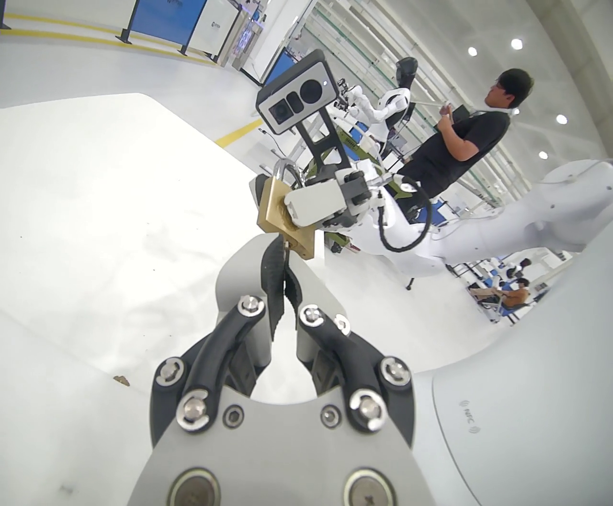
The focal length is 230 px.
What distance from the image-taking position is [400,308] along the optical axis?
2370mm

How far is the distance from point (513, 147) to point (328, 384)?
6.232 metres

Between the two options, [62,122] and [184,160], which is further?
[184,160]

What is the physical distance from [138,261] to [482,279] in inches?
217.16

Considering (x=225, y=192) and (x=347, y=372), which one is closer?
(x=347, y=372)

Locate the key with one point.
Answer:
(288, 244)

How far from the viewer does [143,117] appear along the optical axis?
470 millimetres

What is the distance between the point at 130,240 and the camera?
0.921ft

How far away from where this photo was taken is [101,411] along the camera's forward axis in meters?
0.168

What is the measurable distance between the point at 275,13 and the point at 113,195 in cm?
556.1

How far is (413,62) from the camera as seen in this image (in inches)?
74.73

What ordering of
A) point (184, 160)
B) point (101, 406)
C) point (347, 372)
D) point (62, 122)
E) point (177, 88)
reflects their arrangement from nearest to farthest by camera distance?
point (347, 372) → point (101, 406) → point (62, 122) → point (184, 160) → point (177, 88)

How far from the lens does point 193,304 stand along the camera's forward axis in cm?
28.0

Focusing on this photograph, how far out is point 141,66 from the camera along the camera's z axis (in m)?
2.202

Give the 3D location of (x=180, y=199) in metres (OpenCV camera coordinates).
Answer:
(-0.185, -0.096, 0.385)

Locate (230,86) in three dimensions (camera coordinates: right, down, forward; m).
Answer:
(-0.997, -2.814, 3.707)

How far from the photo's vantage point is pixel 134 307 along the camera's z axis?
23.5 cm

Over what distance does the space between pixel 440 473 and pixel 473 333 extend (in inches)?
156.80

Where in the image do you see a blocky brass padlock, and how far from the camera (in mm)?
(275, 207), 124 mm
